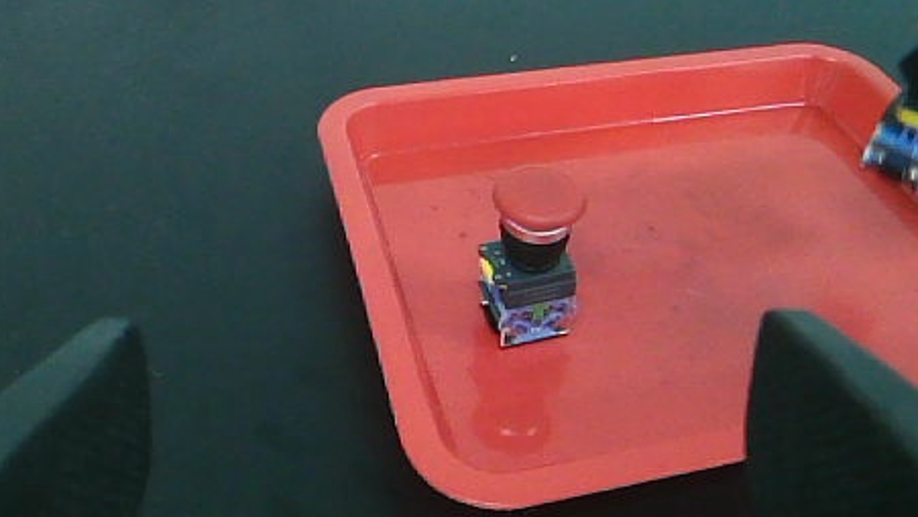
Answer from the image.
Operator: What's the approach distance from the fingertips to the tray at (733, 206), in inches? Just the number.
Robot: 14.6
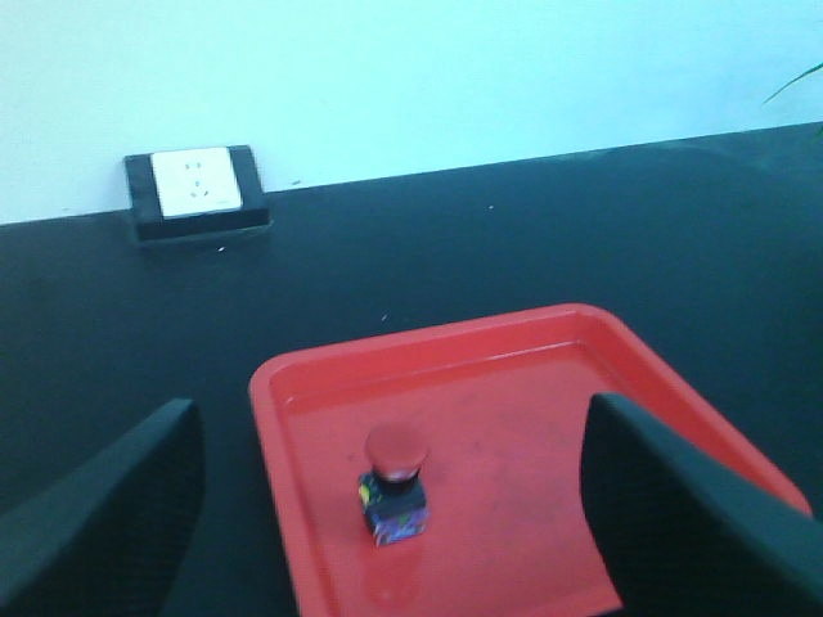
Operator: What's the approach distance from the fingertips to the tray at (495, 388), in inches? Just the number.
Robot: 14.1
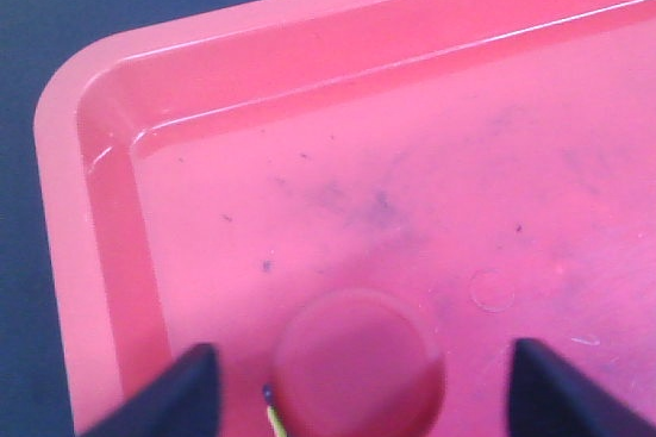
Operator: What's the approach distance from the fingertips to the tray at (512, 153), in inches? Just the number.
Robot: 5.5
